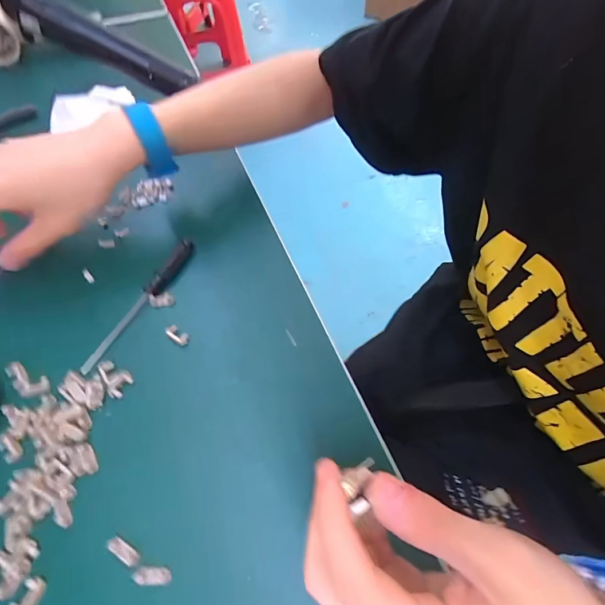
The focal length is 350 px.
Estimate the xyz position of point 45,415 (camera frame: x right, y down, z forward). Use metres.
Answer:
(-0.179, 0.078, 0.244)

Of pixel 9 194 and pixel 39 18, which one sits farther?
pixel 39 18

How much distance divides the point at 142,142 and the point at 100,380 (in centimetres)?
18.5

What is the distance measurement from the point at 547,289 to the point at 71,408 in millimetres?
335

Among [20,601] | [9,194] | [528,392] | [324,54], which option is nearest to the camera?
[20,601]

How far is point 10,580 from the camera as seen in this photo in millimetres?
203

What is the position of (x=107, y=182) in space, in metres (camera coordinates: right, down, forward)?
(-0.150, -0.092, 0.269)

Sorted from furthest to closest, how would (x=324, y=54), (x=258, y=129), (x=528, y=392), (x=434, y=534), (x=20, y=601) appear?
1. (x=258, y=129)
2. (x=324, y=54)
3. (x=528, y=392)
4. (x=20, y=601)
5. (x=434, y=534)

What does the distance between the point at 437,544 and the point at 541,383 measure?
0.176m

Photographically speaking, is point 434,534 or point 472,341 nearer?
point 434,534

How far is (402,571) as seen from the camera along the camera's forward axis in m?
0.166

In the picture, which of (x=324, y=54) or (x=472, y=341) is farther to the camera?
(x=472, y=341)

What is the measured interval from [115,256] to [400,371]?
31.0 cm

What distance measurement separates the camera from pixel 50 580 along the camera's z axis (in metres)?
0.207

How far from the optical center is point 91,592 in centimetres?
21.1

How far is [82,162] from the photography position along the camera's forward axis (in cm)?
25.7

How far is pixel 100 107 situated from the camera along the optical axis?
389 millimetres

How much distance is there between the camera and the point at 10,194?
9.44 inches

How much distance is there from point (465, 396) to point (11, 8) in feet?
1.893

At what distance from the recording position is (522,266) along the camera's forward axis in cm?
23.5

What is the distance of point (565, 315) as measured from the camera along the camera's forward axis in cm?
21.8

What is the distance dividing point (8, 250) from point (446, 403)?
0.400 metres

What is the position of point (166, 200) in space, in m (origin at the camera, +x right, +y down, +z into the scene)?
(-0.139, -0.104, 0.357)
